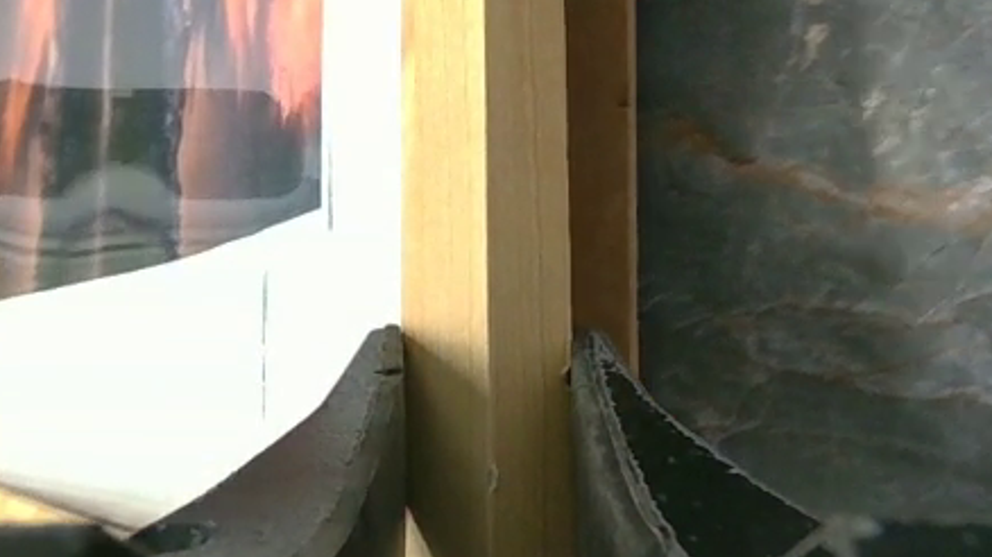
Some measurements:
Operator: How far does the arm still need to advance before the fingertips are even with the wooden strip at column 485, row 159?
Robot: 0.009 m
